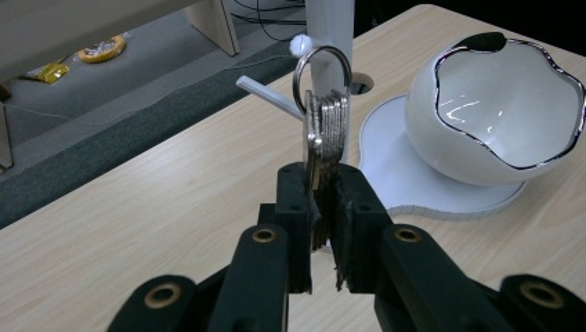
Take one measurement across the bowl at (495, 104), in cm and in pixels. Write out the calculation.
Actual span ≈ 12.3 cm
Edges: (433, 57), (552, 167)
Span in the image = sqrt((552 - 433)^2 + (167 - 57)^2) = 162 px
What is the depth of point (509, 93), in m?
0.284
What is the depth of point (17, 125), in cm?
134.8
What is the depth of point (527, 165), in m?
0.248
